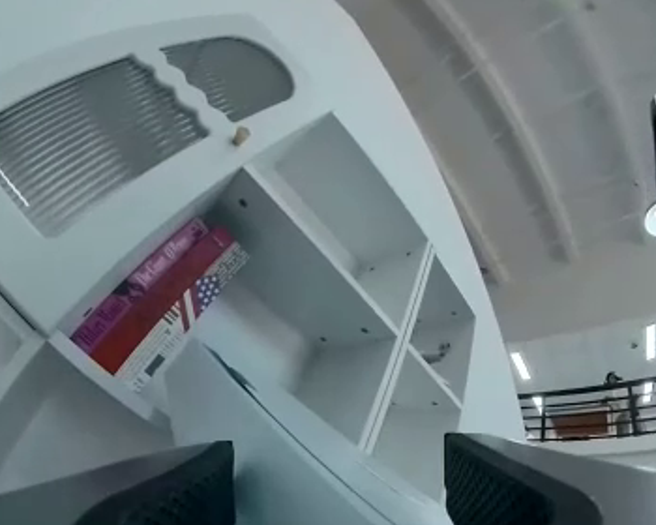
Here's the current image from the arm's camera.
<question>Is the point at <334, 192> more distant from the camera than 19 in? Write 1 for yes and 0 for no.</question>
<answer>1</answer>
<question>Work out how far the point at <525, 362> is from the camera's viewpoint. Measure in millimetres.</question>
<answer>about 5015 mm</answer>
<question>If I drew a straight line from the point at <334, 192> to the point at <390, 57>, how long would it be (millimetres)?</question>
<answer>about 4532 mm</answer>
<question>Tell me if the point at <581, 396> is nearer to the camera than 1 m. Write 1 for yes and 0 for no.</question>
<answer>0</answer>
